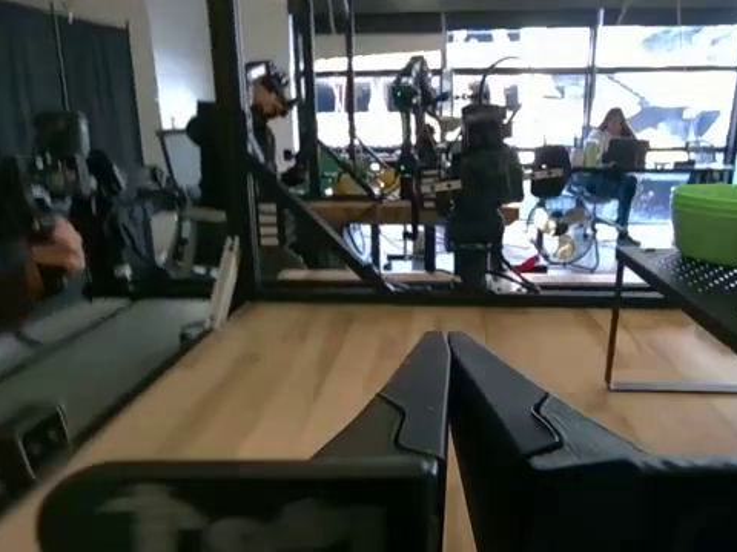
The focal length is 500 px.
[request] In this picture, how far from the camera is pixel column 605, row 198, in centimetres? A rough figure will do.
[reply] Roughly 406 centimetres.
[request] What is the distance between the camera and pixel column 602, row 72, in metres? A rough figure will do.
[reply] Roughly 4.23 metres.
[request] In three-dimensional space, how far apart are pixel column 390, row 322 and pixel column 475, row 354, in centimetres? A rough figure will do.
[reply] Roughly 63 centimetres.
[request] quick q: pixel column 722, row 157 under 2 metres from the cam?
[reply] No.
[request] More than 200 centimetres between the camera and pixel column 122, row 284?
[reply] No.
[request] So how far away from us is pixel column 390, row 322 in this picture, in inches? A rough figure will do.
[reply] Roughly 28 inches.
